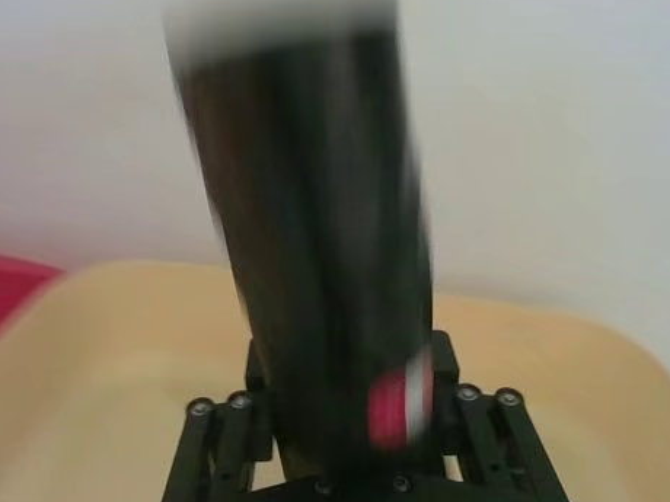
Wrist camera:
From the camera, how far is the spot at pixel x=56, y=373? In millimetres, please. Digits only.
327
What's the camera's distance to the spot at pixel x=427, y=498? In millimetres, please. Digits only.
113
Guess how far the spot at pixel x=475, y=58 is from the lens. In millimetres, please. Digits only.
354
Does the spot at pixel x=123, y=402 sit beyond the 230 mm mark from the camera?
Yes.
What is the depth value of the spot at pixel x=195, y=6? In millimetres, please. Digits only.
361
